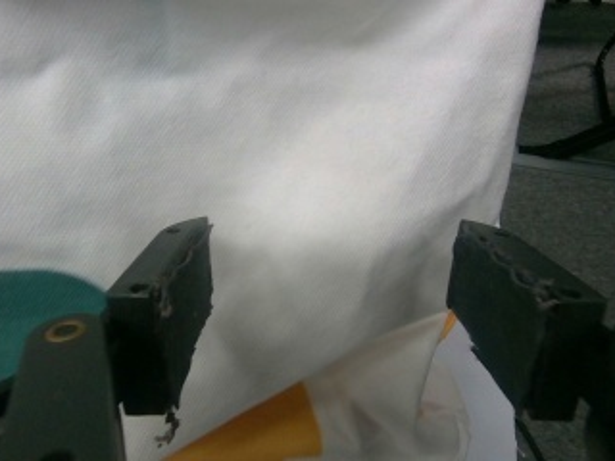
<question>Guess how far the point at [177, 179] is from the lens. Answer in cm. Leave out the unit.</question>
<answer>17.2</answer>
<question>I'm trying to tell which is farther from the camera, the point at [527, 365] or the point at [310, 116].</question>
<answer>point at [310, 116]</answer>
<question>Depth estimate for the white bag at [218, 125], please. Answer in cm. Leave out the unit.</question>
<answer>17.2</answer>
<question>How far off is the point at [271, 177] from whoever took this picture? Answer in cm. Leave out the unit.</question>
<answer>17.2</answer>
